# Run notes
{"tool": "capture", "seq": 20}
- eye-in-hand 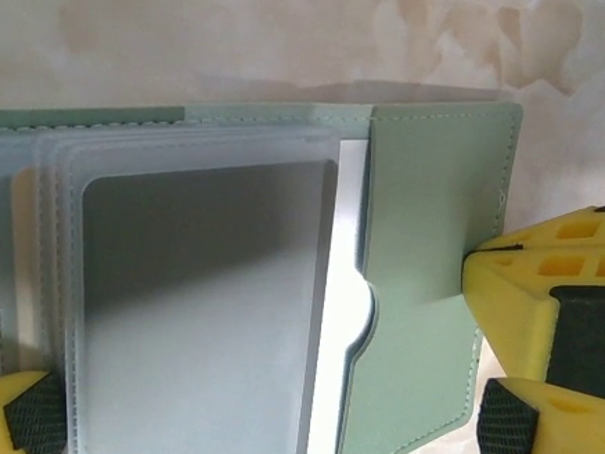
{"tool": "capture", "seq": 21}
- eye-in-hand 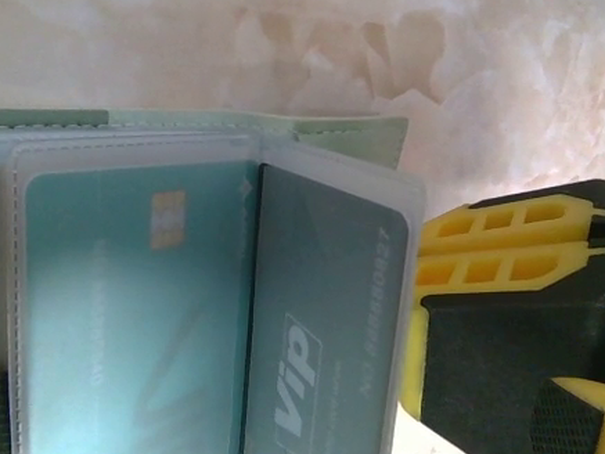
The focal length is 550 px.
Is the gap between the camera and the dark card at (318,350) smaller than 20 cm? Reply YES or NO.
YES
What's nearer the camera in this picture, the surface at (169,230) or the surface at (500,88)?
The surface at (169,230)
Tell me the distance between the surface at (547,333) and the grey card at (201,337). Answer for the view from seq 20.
Approximately 7.8 cm
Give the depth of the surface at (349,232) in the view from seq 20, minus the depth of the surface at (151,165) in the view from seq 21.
3.1 cm
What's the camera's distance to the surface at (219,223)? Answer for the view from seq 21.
Approximately 11.9 cm
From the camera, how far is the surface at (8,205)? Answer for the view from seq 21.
Approximately 8.7 cm
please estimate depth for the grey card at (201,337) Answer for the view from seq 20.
Approximately 10.0 cm
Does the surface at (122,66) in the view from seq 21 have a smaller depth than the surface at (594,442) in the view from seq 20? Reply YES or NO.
NO
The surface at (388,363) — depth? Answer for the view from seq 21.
Approximately 10.3 cm
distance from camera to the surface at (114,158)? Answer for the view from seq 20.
Approximately 8.0 cm
